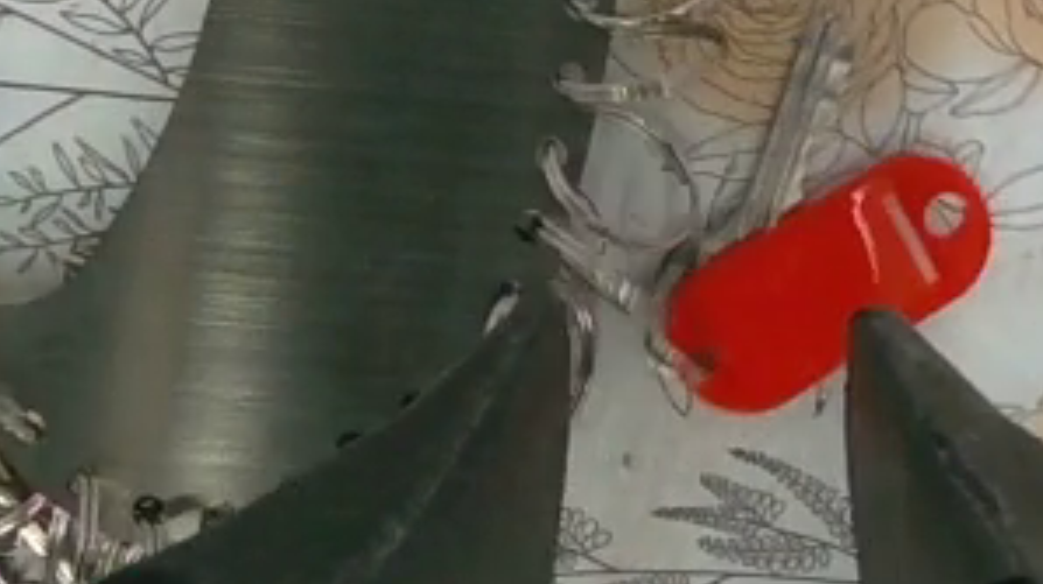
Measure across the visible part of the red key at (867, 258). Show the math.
True size: about 4.6 cm
Endpoints: (694, 362), (979, 191)
Size in pixels = sqrt((979 - 694)^2 + (362 - 191)^2) = 332 px
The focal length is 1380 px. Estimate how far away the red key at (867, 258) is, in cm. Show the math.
Distance = focal length * true size / size in pixels = 1380 * 4.6 / 332 = 19.1 cm
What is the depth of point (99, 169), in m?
0.180
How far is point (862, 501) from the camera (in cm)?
14.0
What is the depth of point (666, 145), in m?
0.186
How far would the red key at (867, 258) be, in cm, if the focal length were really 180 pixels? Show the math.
Distance = focal length * true size / size in pixels = 180 * 4.6 / 332 = 2.5 cm
